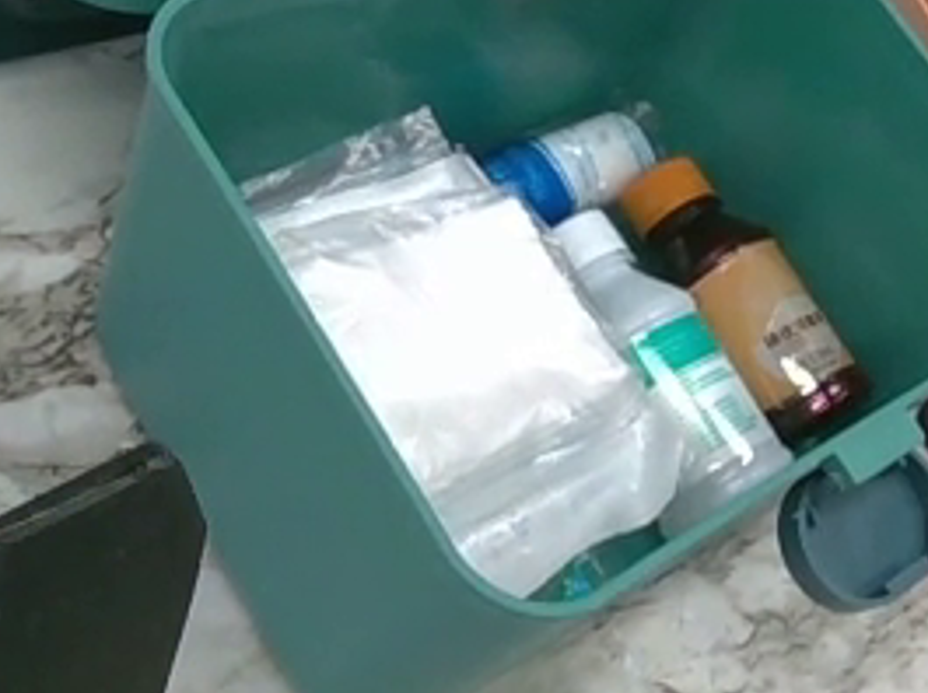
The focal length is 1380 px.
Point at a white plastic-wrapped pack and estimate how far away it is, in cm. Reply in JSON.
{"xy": [527, 425], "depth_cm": 31.9}
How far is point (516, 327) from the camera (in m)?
0.33
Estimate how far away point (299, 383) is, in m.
0.28
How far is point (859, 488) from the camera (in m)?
0.33
